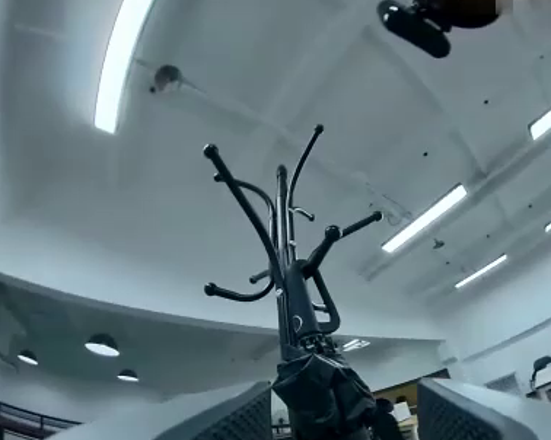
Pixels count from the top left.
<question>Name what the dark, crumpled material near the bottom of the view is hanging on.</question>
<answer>A black coat rack</answer>
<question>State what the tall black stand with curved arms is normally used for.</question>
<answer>It is normally used for hanging coats, hats and bags.</answer>
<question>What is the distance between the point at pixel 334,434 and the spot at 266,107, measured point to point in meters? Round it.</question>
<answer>2.8 m</answer>
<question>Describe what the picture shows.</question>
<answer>A black coat rack with dark material hanging on it stands in a room with a pale ceiling and bright lights, seen from below with two gripper fingers at the bottom edge.</answer>
